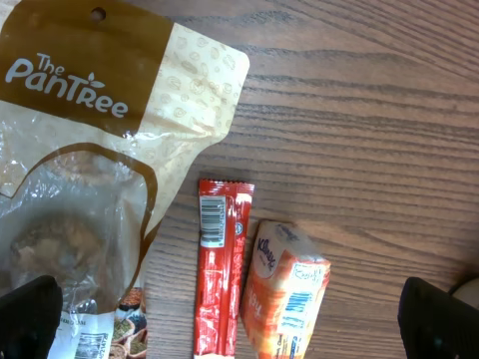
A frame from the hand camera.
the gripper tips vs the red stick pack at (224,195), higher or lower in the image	lower
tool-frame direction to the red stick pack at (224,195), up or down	down
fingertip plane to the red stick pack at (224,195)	10 cm
